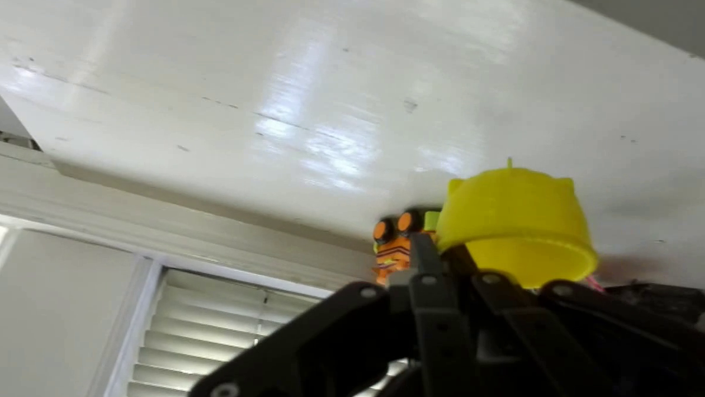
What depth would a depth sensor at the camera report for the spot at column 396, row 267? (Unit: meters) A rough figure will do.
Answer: About 0.47 m from the camera.
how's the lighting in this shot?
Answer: bright, with glare on the white surface
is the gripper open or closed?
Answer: it looks mostly closed, with its fingers close together.
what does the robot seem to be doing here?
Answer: handling a yellow cup-like object
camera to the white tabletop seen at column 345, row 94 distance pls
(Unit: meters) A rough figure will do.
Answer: That's 0.31 m.
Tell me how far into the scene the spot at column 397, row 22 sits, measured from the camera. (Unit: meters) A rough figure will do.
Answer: The spot at column 397, row 22 sits about 0.24 m away.
